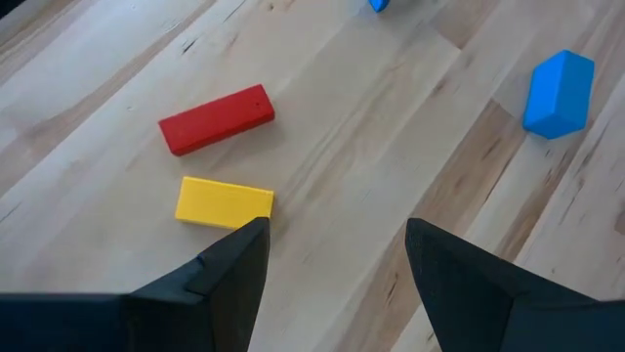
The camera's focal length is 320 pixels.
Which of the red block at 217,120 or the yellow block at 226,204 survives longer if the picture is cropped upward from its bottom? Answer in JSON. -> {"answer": "the red block"}
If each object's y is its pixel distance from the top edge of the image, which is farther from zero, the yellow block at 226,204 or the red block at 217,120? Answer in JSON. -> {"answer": "the yellow block"}
